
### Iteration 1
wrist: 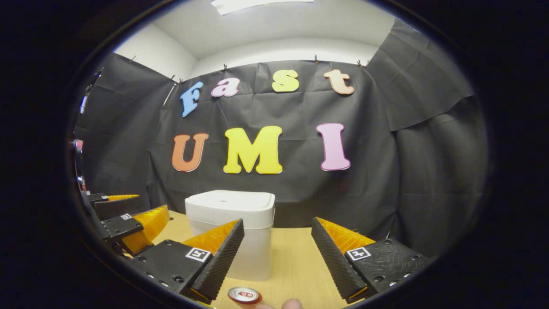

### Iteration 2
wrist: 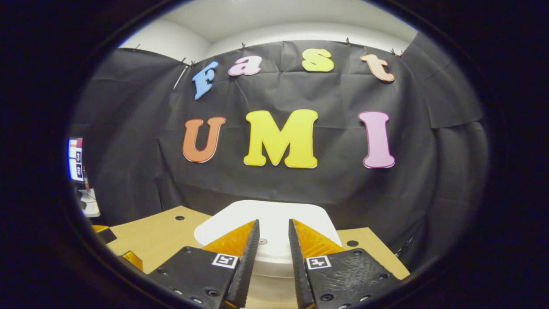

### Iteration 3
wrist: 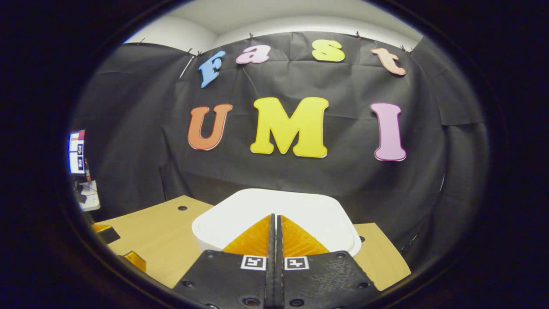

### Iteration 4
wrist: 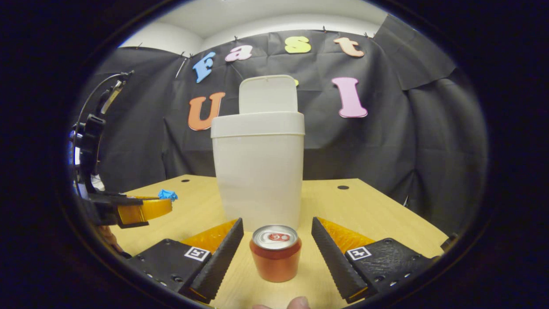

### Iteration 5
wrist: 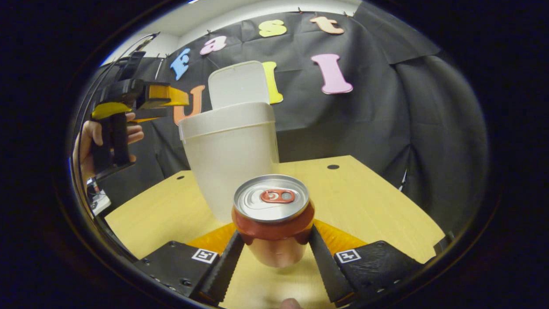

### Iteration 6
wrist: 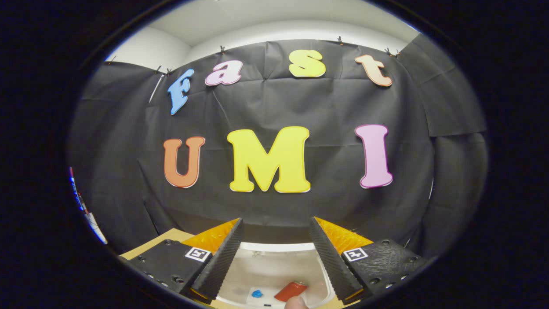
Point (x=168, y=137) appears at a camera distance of 26.7 inches.
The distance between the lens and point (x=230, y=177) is 24.2 inches.
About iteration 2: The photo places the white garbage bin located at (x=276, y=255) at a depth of 4.6 inches.
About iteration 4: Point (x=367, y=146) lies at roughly 26.0 inches from the camera.
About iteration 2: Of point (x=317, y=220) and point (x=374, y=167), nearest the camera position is point (x=317, y=220).
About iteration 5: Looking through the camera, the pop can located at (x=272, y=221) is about 3.2 inches away.
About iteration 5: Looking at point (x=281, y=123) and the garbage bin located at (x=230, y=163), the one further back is point (x=281, y=123).
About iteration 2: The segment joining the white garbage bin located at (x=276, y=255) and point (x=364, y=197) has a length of 23.7 inches.
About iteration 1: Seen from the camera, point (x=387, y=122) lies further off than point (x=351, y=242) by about 23.5 inches.
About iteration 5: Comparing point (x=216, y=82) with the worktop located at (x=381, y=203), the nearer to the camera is the worktop located at (x=381, y=203).
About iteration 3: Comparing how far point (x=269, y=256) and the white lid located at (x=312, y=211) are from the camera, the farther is the white lid located at (x=312, y=211).
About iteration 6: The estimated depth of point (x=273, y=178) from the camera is 23.2 inches.
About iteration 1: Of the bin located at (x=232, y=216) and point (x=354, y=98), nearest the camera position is the bin located at (x=232, y=216).
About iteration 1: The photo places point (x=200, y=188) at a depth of 31.9 inches.
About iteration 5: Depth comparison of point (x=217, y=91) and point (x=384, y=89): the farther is point (x=384, y=89).
